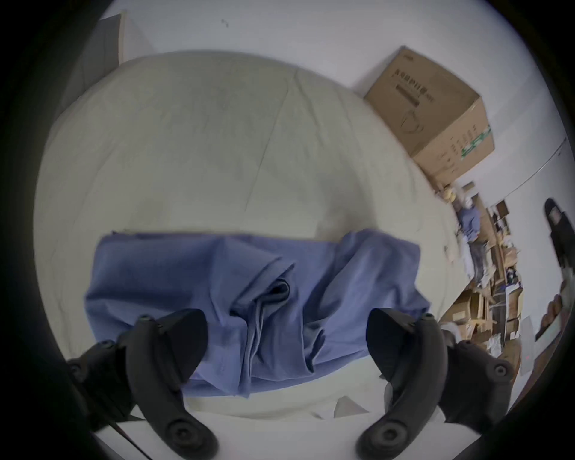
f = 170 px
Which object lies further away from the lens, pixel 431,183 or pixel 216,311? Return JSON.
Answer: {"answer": "pixel 431,183"}
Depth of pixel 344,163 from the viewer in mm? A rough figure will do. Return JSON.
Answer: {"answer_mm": 313}
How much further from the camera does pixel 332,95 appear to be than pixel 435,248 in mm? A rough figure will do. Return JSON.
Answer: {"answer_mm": 135}
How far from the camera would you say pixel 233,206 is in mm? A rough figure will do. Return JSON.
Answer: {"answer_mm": 192}
